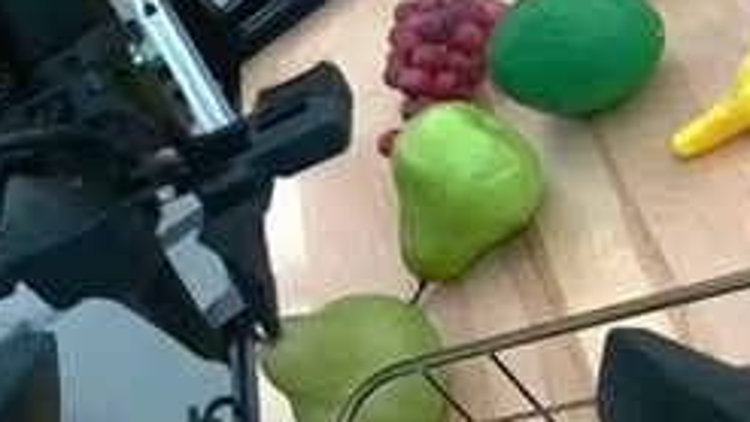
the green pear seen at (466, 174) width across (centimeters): 7.0
